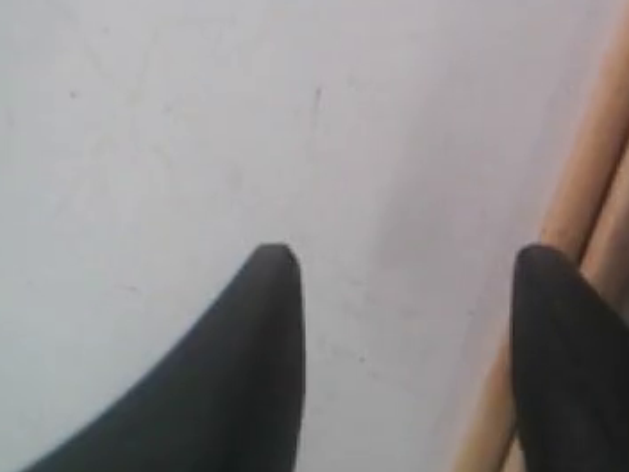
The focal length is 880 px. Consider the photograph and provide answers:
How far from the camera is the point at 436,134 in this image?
0.151 metres

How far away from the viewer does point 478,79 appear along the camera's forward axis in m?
0.147

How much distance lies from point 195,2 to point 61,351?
0.074 metres

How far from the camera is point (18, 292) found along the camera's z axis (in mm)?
184

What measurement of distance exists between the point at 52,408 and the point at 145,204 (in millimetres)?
47

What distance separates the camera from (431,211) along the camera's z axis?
15.5cm

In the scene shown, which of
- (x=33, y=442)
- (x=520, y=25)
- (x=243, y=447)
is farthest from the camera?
(x=33, y=442)

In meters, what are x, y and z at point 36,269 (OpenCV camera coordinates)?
(-0.054, 0.006, 0.182)

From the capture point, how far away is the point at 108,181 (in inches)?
6.81

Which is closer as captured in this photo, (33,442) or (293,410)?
(293,410)

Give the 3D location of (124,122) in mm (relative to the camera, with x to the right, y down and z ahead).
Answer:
(-36, -22, 169)

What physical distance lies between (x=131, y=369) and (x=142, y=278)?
0.72 inches

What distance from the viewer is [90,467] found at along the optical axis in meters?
0.077

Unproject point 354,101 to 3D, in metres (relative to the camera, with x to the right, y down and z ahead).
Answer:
(0.007, -0.024, 0.155)

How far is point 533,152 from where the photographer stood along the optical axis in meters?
0.147

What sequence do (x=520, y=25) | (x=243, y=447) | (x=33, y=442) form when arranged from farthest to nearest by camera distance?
(x=33, y=442)
(x=520, y=25)
(x=243, y=447)

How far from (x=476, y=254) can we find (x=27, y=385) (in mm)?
95

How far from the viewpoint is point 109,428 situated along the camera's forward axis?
3.27 inches

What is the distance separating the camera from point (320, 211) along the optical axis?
0.161 metres

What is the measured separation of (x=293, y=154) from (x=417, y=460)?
2.38 inches

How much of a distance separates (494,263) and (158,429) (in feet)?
0.278

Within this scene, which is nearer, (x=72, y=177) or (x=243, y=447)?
(x=243, y=447)
